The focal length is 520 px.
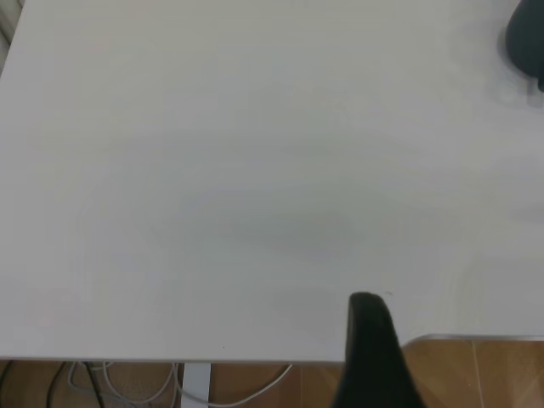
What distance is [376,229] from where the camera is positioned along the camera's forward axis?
495 millimetres

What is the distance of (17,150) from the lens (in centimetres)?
54.2

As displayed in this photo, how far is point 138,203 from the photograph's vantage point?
20.20 inches

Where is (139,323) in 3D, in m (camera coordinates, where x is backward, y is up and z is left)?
(-0.463, -0.100, 0.122)

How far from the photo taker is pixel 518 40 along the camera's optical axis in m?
0.548

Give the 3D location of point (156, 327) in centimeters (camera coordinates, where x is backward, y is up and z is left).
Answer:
(-46.1, -10.4, 10.7)

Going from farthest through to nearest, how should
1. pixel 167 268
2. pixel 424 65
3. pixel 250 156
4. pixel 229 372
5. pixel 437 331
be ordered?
pixel 229 372 > pixel 424 65 > pixel 250 156 > pixel 167 268 > pixel 437 331

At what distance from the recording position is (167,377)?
125.8cm

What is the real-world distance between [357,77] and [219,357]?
0.328 meters

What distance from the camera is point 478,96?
1.828 ft

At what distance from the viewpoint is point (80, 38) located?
0.605m

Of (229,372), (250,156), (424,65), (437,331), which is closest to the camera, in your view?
(437,331)

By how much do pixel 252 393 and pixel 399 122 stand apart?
2.876ft

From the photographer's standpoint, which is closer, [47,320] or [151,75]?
[47,320]

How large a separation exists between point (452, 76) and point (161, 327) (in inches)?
15.68

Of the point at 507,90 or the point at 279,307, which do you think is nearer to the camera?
the point at 279,307

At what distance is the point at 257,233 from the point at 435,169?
0.622 ft

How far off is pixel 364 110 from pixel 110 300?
0.318 metres

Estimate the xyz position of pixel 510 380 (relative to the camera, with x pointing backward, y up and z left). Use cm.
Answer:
(-123.3, -40.0, -54.5)

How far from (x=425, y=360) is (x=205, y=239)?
932mm

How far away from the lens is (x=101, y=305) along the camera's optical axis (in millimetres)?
471

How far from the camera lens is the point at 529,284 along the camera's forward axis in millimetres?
469

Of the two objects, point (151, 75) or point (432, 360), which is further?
point (432, 360)
